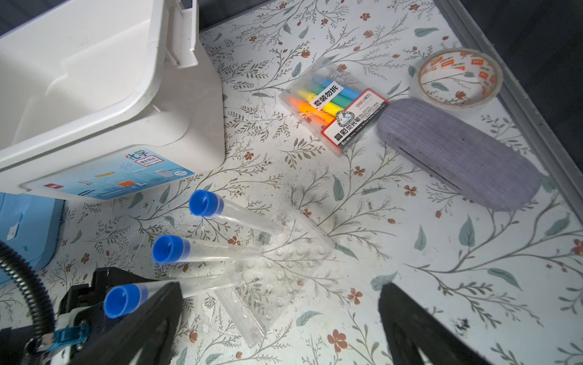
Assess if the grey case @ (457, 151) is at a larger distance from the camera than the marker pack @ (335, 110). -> No.
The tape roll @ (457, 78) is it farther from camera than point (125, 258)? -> No.
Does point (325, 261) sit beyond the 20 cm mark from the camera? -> Yes.
